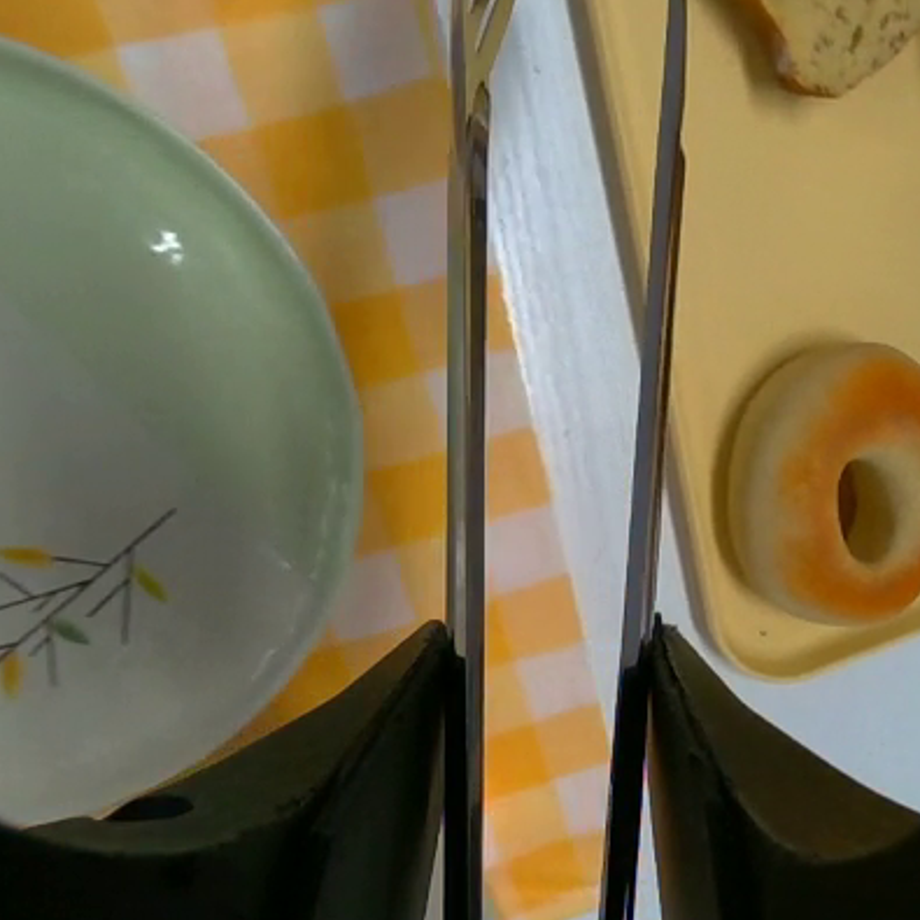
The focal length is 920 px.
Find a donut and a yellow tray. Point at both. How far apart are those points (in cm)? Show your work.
Donut: pixel (848, 457), depth ~ 29.1 cm
Yellow tray: pixel (904, 213), depth ~ 31.2 cm
Difference in the image plane ~ 9.0 cm
Depth difference = 31.2 - 29.1 = 2.1 cm
Distance = sqrt(difference in the image plane**2 + depth difference**2) = sqrt(9.0**2 + 2.1**2) = 9.2 cm
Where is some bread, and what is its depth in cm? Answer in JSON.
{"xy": [832, 24], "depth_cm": 26.2}
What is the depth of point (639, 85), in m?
0.27
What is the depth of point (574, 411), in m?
0.30
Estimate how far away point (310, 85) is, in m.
0.24
